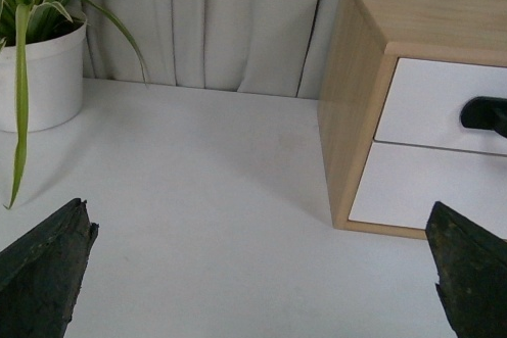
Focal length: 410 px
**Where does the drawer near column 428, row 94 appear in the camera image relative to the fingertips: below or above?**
above

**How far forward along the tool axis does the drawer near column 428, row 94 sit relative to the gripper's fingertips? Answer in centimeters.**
23.0 centimeters

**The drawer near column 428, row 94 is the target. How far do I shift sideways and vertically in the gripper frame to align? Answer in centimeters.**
16.6 centimeters right, then 7.0 centimeters down

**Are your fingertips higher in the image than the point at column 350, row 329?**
yes

